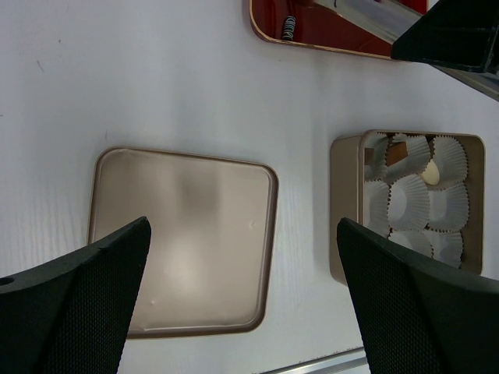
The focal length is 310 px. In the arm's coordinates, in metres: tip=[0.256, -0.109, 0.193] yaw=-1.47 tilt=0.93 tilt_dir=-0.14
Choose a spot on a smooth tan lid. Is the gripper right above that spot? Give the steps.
Smooth tan lid: at (183, 234)
Spot straight below the gripper: (192, 208)
Error right in the image ≈ -0.009 m
Error up in the image ≈ -0.026 m
Image right, in the arm's axes = (cos(yaw), sin(yaw)) = (cos(-1.47), sin(-1.47)) = (0.101, -0.995)
Image up, in the arm's axes = (-sin(yaw), cos(yaw)) = (0.995, 0.101)
Move = error right × image right + error up × image up = -0.009 × (0.101, -0.995) + (-0.026) × (0.995, 0.101) = (-0.027, 0.006) m
New position = tip + move = (0.256, -0.109) + (-0.027, 0.006) = (0.229, -0.103) m
Length of the move = √((-0.027)² + 0.006²) = 0.028 m
Lined up (within 0.02 m)? 0.028 ≥ 0.02, so no
